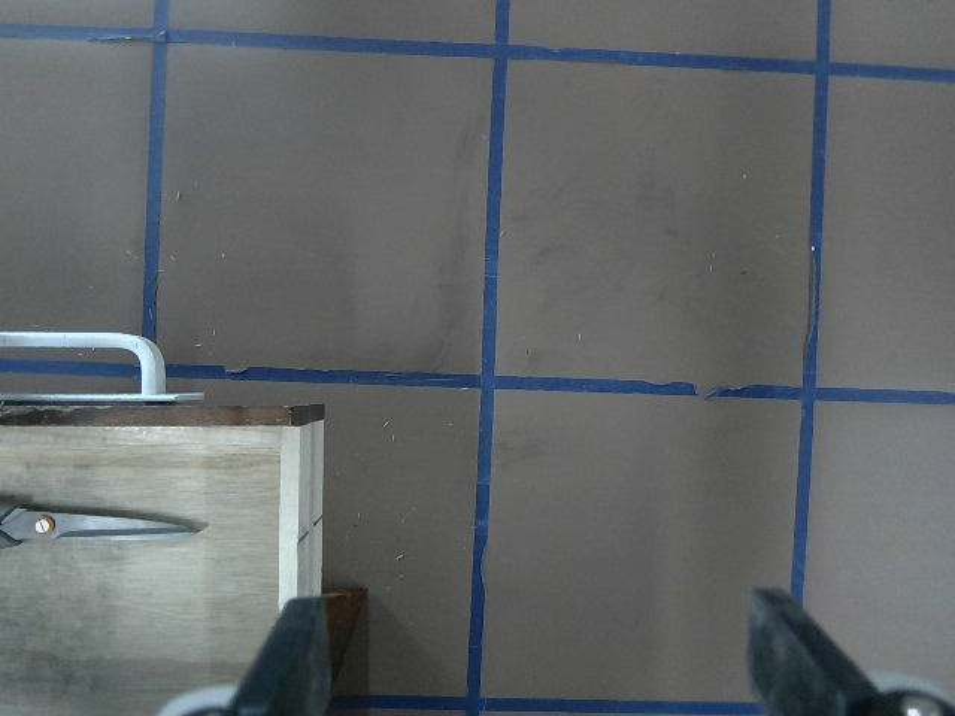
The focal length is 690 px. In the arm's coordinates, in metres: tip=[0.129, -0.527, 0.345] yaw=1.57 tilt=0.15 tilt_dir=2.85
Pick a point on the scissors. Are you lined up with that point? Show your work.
Scissors: at (21, 522)
Where the gripper would land: (482, 456)
Gap right in the picture ~ -0.252 m
Gap up in the picture ~ -0.017 m
Picture right, in the arm's axes = (cos(yaw), sin(yaw)) = (cos(1.57), sin(1.57)) = (0.001, 1.000)
Picture up, in the arm's axes = (-sin(yaw), cos(yaw)) = (-1.000, 0.001)
Move = gap right * picture right + gap up * picture up = -0.252 * (0.001, 1.000) + (-0.017) * (-1.000, 0.001) = (0.017, -0.252) m
Goal = tip + move = (0.129, -0.527) + (0.017, -0.252) = (0.146, -0.779) m
Distance to move = sqrt(0.017**2 + (-0.252)**2) = 0.253 m
Lined up (within 0.02 m)? 0.253 >= 0.02, so no
